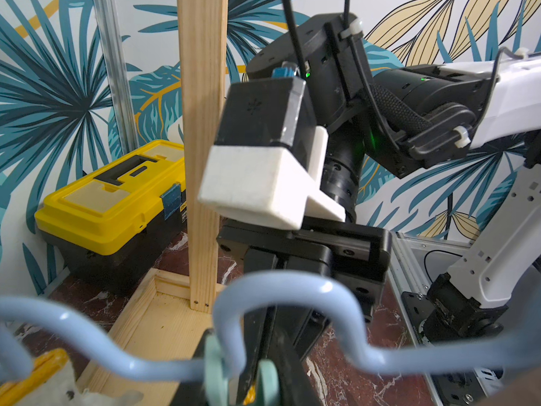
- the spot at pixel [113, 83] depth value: 58.6 cm
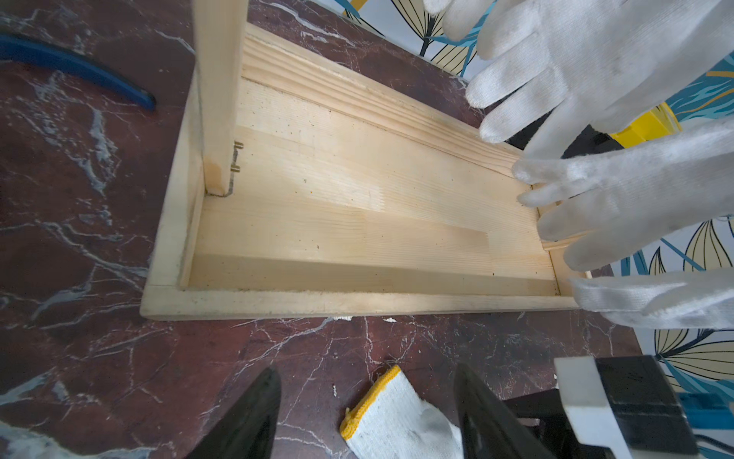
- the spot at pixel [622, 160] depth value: 18.1 cm
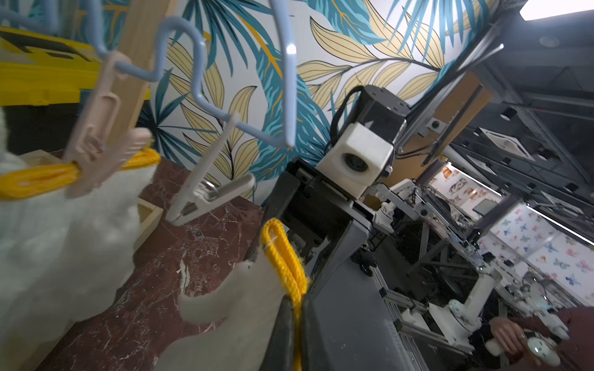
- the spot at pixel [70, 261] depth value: 14.5 cm
